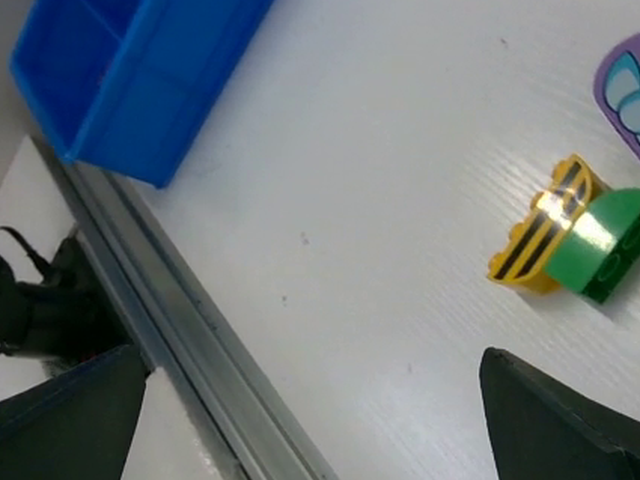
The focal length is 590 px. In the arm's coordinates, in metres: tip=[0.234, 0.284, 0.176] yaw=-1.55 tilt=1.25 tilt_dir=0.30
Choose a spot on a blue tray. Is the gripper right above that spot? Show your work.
Blue tray: at (146, 15)
Going straight down, the gripper lands at: (544, 402)
Gap right in the image ≈ -0.204 m
Gap up in the image ≈ 0.256 m
Image right, in the arm's axes = (cos(yaw), sin(yaw)) = (cos(-1.55), sin(-1.55)) = (0.021, -1.000)
Image up, in the arm's axes = (-sin(yaw), cos(yaw)) = (1.000, 0.021)
Move = gap right · image right + gap up · image up = -0.204 · (0.021, -1.000) + 0.256 · (1.000, 0.021) = (0.252, 0.209) m
Goal = tip + move = (0.234, 0.284) + (0.252, 0.209) = (0.486, 0.493) m
Length of the move = √(0.252² + 0.209²) = 0.327 m
Lined up (within 0.02 m)? 0.327 ≥ 0.02, so no
